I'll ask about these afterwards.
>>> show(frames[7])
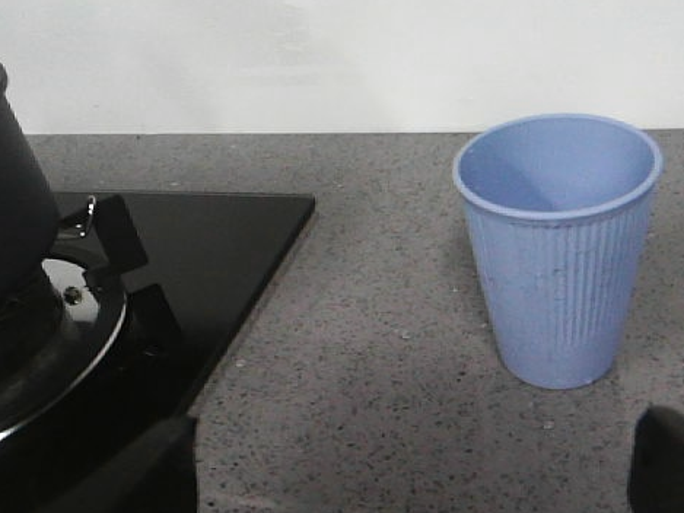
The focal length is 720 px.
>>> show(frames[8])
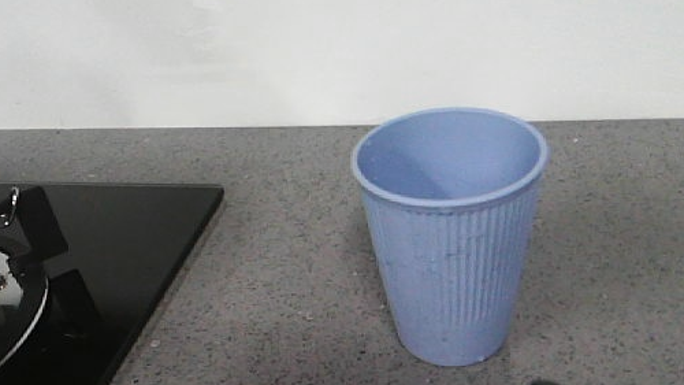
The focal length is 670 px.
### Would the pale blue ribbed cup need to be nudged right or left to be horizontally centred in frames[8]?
Left.

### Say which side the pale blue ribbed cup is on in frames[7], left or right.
Right.

